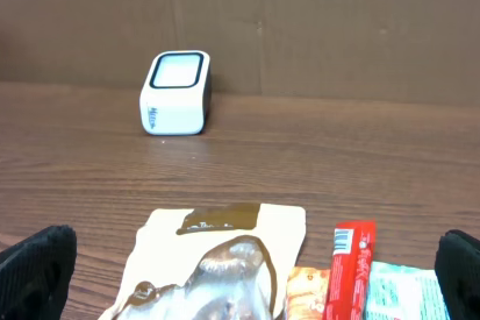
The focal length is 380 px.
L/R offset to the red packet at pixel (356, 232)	Right 7.6 centimetres.
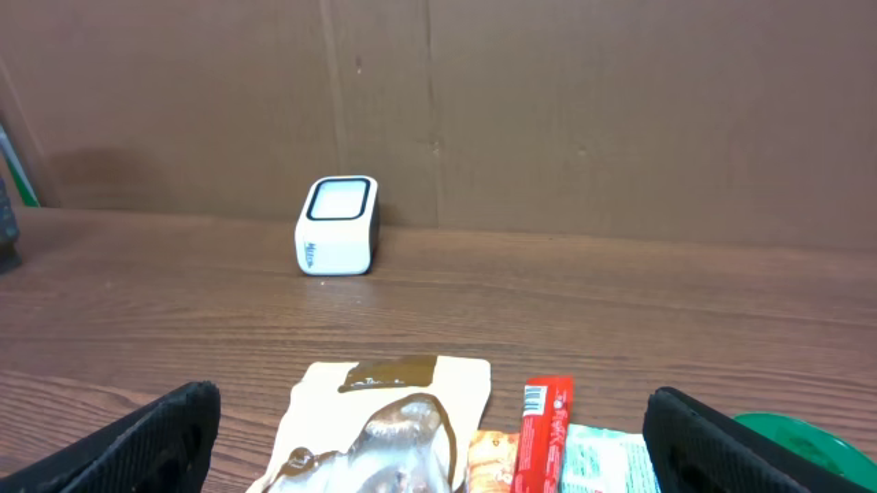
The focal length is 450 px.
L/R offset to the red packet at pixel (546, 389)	Right 7.4 centimetres.
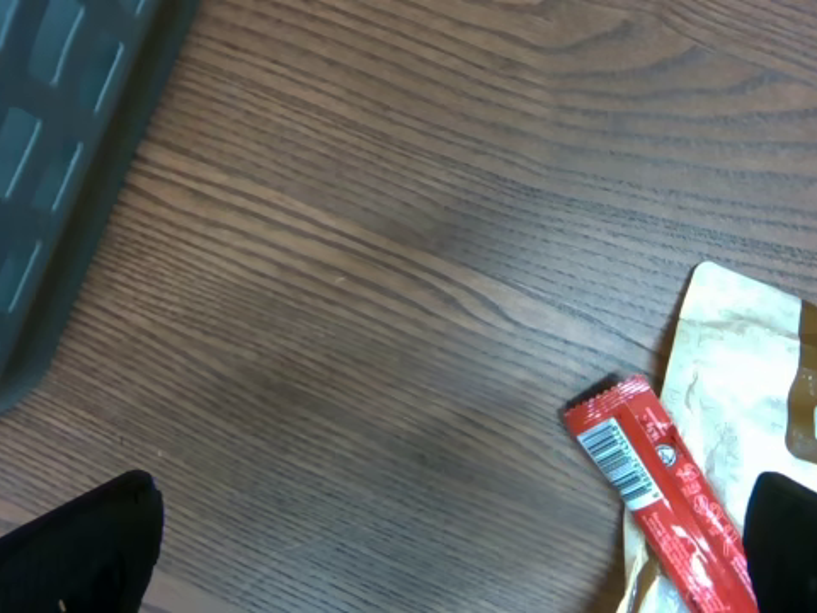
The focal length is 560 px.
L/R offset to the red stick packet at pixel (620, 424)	Right 6.5 centimetres.
